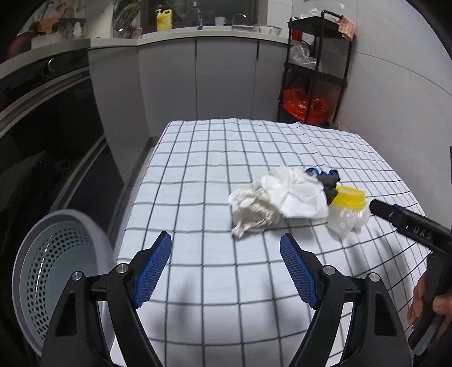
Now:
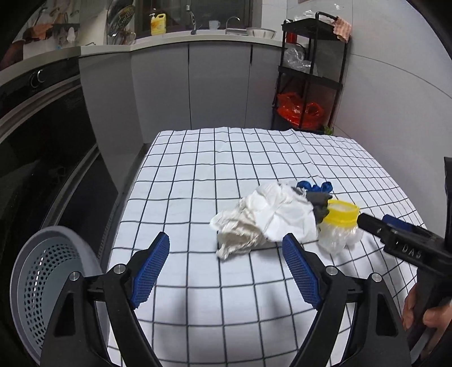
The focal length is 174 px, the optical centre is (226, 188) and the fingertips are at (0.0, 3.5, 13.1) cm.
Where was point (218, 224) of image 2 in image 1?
[237, 199]
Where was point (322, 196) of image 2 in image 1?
[331, 178]
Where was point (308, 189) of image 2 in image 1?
[317, 174]
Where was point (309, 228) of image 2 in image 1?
[321, 206]
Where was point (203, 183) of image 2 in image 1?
[216, 168]
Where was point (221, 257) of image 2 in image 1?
[237, 235]
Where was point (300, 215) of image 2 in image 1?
[312, 194]
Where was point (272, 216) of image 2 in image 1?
[286, 195]
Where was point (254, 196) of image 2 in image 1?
[267, 177]
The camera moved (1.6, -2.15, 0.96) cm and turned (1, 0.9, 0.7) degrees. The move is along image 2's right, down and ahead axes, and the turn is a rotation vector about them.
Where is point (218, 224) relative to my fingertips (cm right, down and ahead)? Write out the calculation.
Same point in image 1: (237, 199)
Lens distortion: small
Without the rotation = (237, 199) rotated by (-1, -0.9, -0.7) degrees = (234, 202)
Shift in y = 202 - 224 = -22 px
Pixels from centre = 202 - 188 = 14 px
Depth = (focal length * move down - pixels from centre * move ahead) / shift = (174 * (-2.15) - 14 * 0.96) / (-22) = (-374.1 - 13.44) / (-22) = -387.54 / (-22) = 17.6 cm
Right of the camera = (x - centre x) * depth / focal length = (218 - 226) * 17.6 / 174 = -0.8 cm
Down from the camera = (y - centre y) * depth / focal length = (224 - 188) * 17.6 / 174 = 3.6 cm
Offset = (right, down, depth) - fingertips = (-0.8, 3.6, 17.6) - (0.0, 3.5, 13.1) = (-0.8, 0.1, 4.5) cm
Between the fingers? no
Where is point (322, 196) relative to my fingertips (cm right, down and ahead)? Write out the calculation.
Same point in image 1: (331, 178)
Lens distortion: too large to triangulate
Depth ≈ 19.2 cm
Right of the camera ≈ 11.9 cm
Down from the camera ≈ 0.9 cm
Offset = (right, down, depth) - fingertips = (11.9, 0.9, 19.2) - (0.0, 3.5, 13.1) = (11.9, -2.6, 6.1) cm
Between the fingers? no
